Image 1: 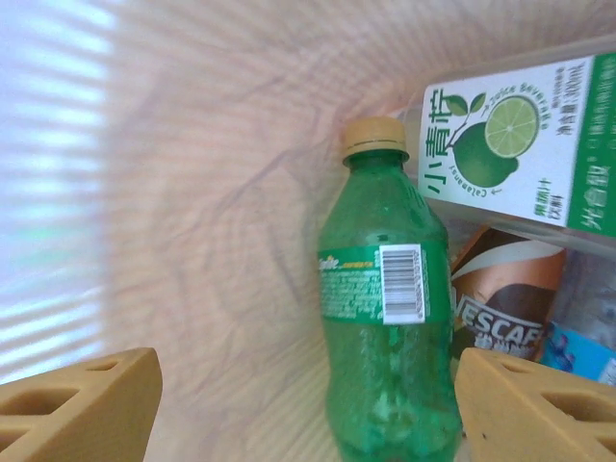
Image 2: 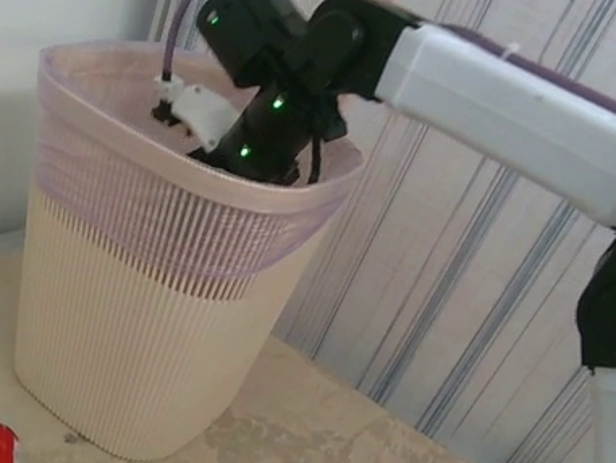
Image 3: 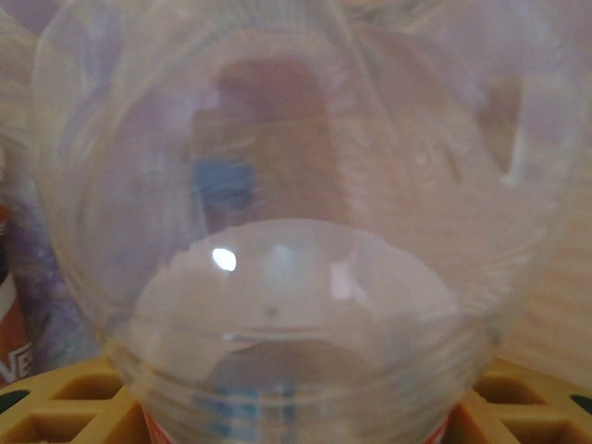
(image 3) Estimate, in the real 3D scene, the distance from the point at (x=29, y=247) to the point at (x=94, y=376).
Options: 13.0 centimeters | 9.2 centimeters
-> 13.0 centimeters
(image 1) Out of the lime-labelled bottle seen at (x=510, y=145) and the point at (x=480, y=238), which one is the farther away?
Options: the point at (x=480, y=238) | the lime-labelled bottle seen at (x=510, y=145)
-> the point at (x=480, y=238)
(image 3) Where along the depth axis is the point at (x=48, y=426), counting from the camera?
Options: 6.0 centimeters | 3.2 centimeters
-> 6.0 centimeters
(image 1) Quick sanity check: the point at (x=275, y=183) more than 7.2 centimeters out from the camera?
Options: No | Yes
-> Yes
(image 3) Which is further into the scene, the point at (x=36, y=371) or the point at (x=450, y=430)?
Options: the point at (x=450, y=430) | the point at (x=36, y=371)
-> the point at (x=36, y=371)
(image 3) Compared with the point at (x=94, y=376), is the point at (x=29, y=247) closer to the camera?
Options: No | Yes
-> No
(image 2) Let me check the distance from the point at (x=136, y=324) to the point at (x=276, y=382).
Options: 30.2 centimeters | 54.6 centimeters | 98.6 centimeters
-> 30.2 centimeters
